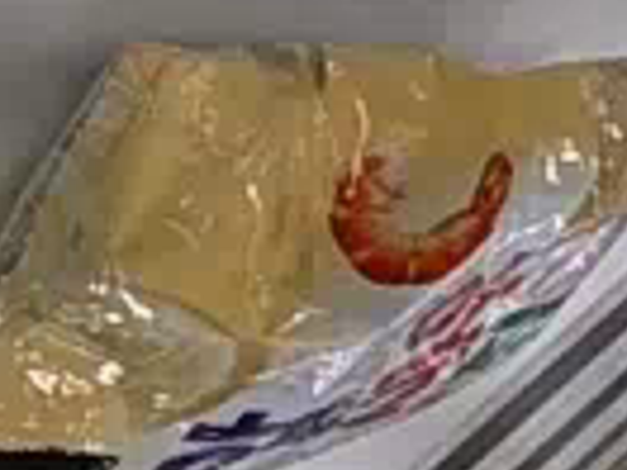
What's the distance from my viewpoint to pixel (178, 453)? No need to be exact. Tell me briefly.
The z-distance from the camera to pixel (178, 453) is 10 inches.

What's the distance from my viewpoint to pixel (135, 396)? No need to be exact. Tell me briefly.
The z-distance from the camera to pixel (135, 396) is 9 inches.

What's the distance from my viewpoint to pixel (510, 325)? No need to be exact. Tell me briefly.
The z-distance from the camera to pixel (510, 325) is 13 inches.

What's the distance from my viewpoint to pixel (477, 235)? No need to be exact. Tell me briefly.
The z-distance from the camera to pixel (477, 235) is 10 inches.

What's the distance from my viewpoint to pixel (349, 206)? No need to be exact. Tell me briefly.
The z-distance from the camera to pixel (349, 206) is 10 inches.

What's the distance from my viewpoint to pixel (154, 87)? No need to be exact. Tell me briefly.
The z-distance from the camera to pixel (154, 87) is 8 inches.

